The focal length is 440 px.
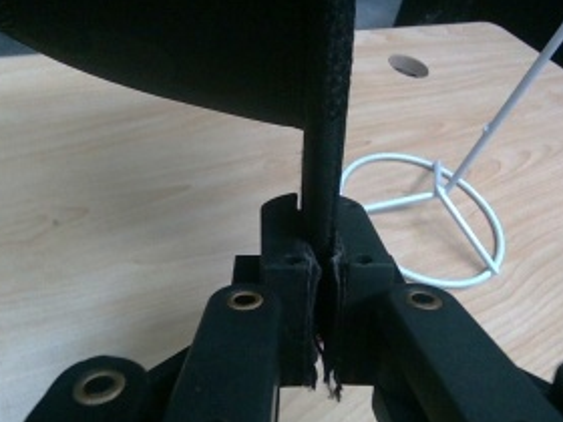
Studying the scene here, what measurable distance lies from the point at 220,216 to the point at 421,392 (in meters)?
0.251

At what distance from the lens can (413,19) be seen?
5.227ft

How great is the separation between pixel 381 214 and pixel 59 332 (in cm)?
23.4

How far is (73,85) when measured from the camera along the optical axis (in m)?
0.363

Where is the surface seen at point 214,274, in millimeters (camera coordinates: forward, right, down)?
(272, -42, 40)

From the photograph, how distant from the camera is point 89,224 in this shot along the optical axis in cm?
27.6

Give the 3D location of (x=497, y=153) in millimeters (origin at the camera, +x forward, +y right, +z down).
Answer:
(433, 211, -56)

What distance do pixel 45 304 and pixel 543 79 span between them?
0.623m

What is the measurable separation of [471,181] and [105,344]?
325 mm

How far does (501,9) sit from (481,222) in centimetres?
123.0

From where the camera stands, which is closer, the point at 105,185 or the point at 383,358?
the point at 383,358

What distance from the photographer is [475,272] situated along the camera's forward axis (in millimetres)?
322

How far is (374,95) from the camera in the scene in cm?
45.6

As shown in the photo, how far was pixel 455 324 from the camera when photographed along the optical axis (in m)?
0.068

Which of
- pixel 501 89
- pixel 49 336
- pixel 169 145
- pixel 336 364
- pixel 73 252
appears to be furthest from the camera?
pixel 501 89

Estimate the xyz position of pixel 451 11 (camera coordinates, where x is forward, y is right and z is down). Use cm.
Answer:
(147.0, 56.4, -66.5)

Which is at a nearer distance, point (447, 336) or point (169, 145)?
point (447, 336)

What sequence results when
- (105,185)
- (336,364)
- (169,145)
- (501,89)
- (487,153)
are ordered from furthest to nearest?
(501,89) → (487,153) → (169,145) → (105,185) → (336,364)

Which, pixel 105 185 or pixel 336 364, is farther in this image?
pixel 105 185

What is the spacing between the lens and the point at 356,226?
0.311 feet

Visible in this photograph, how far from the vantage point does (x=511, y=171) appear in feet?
1.375

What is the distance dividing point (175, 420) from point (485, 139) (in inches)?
11.44

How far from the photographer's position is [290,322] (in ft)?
0.272
